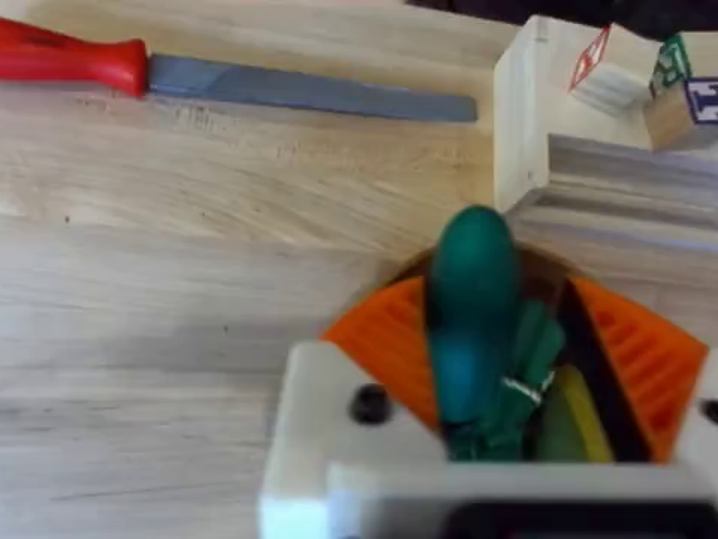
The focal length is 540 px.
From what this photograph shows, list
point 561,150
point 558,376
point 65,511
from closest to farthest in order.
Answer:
point 558,376 → point 65,511 → point 561,150

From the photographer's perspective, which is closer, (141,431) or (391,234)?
(141,431)

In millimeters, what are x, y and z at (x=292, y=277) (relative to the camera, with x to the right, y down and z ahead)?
(-38, 5, 308)

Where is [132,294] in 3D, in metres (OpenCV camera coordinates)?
(-0.120, 0.013, 0.288)

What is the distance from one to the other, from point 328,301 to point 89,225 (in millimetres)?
136

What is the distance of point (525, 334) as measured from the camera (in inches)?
9.24

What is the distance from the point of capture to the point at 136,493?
265 millimetres

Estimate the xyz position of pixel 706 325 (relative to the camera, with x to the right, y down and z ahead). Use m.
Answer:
(0.226, 0.037, 0.355)

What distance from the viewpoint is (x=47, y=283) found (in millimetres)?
281

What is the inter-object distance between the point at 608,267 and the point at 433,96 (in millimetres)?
158

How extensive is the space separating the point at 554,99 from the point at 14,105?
303 mm

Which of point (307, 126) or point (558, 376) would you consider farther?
point (307, 126)

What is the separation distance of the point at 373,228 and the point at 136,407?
6.38 inches

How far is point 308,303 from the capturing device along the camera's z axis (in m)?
0.306

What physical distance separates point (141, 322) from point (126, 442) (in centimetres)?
6.0

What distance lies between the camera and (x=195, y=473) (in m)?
0.272

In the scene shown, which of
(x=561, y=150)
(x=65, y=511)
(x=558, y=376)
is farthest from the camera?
(x=561, y=150)

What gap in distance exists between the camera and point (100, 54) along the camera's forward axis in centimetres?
29.4

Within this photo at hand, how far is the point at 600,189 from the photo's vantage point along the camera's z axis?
314mm

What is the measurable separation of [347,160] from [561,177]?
12.5 cm

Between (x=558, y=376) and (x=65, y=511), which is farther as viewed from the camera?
(x=65, y=511)

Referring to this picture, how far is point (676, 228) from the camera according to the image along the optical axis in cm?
35.4

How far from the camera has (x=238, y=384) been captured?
287 millimetres
